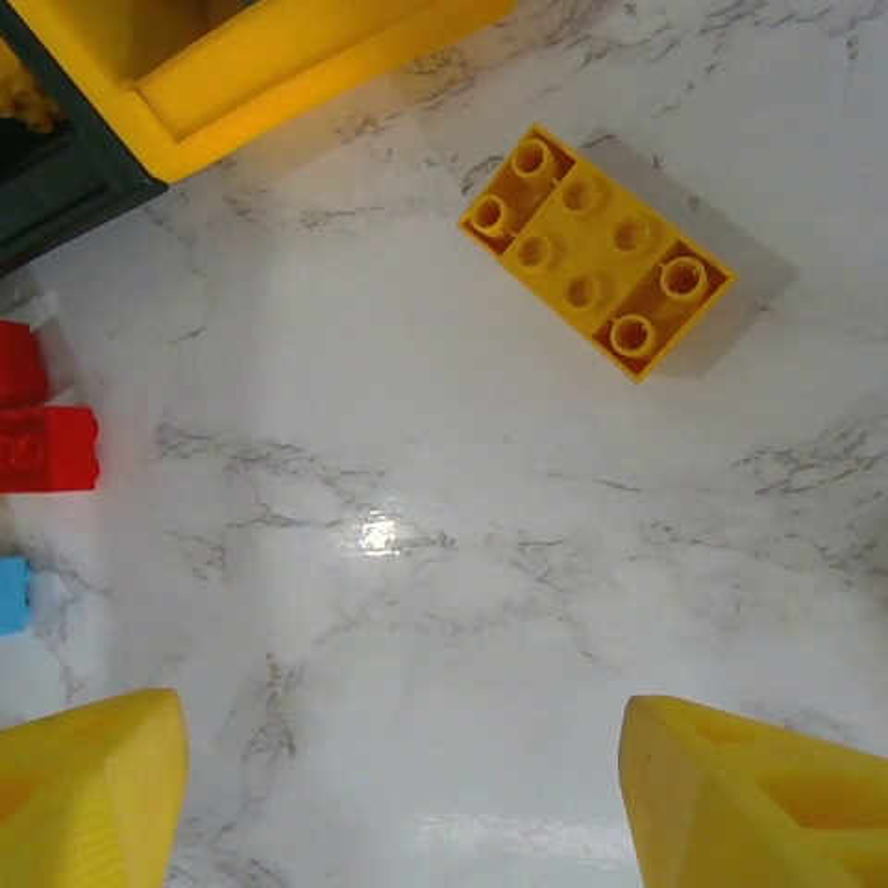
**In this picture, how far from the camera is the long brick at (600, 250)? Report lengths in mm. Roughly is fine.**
It's about 170 mm away.

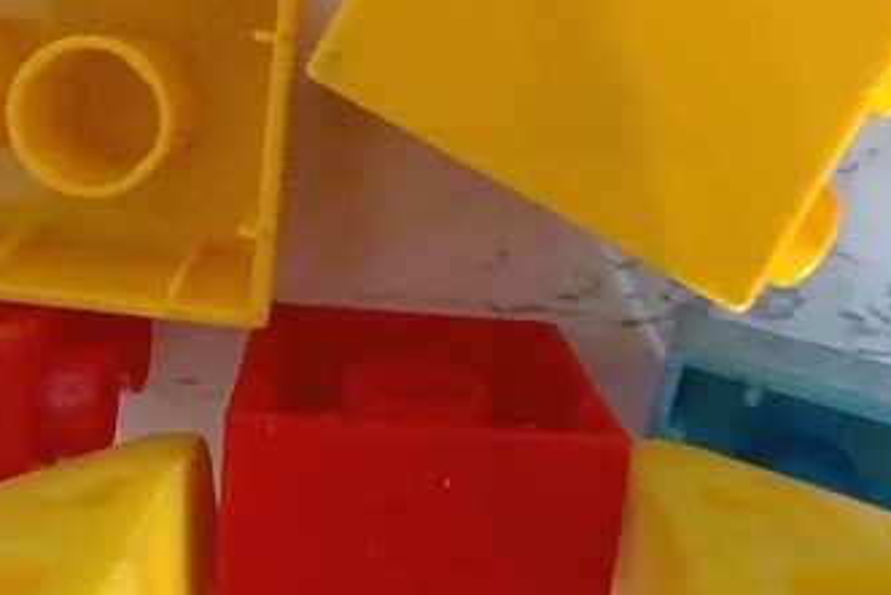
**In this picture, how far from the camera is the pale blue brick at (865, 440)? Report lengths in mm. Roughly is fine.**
It's about 99 mm away.

